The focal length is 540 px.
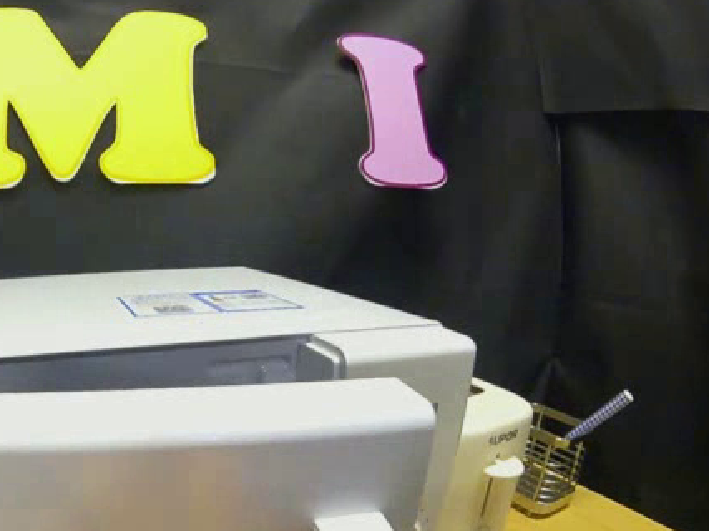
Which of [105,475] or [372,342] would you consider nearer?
[105,475]

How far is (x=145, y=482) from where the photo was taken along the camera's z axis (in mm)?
102

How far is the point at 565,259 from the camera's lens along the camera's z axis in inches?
37.16

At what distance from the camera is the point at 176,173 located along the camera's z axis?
0.599 metres

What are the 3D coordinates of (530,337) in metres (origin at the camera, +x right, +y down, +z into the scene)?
(0.319, 0.130, 0.911)

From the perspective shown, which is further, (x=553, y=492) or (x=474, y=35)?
(x=474, y=35)

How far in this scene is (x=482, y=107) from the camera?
0.878m

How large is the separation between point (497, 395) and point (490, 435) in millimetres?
54

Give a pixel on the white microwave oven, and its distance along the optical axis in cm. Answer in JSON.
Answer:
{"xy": [17, 324], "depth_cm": 17.0}

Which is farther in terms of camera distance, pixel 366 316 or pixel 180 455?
pixel 366 316

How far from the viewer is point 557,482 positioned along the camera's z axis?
1.517 ft

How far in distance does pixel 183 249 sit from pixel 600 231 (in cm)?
69.8

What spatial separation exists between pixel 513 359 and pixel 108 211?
2.279 ft

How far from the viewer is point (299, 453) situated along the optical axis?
4.73 inches

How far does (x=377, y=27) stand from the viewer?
80.2cm

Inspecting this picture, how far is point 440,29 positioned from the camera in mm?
854

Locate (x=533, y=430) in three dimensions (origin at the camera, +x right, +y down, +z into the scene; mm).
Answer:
(186, 172, 485)

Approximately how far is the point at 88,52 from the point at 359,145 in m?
0.391
